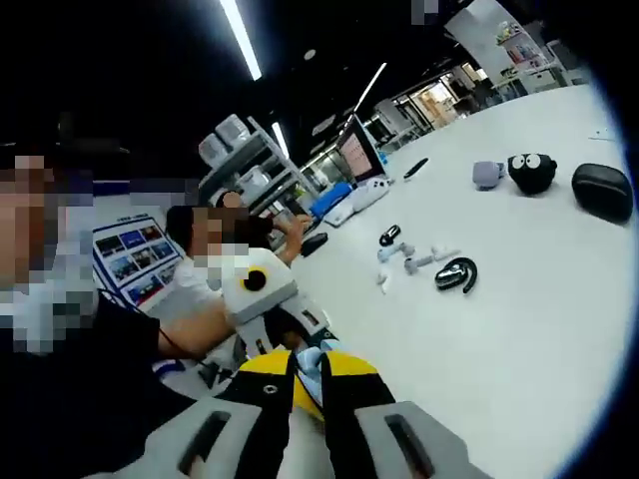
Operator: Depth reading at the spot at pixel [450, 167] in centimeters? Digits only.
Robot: 37.5
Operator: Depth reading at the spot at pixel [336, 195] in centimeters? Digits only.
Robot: 120.5
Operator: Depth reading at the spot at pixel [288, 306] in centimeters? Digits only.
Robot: 21.8
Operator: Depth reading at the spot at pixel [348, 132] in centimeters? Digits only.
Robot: 69.6
